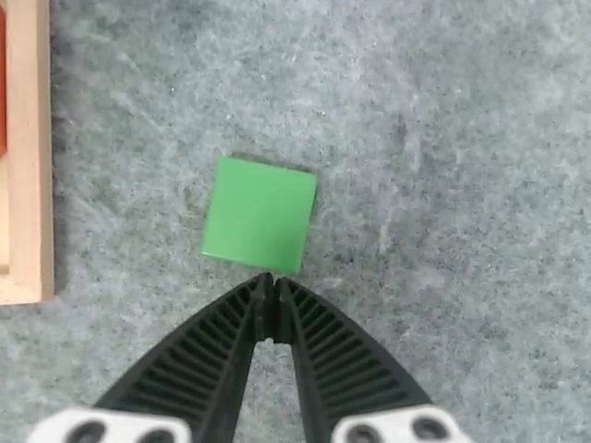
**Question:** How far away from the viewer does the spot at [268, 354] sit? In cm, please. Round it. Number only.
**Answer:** 15

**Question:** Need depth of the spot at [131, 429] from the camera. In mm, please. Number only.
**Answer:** 72

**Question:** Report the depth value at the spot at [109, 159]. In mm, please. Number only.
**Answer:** 145

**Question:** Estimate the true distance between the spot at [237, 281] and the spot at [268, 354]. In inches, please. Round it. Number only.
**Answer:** 1

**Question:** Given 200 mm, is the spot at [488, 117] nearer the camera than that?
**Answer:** yes

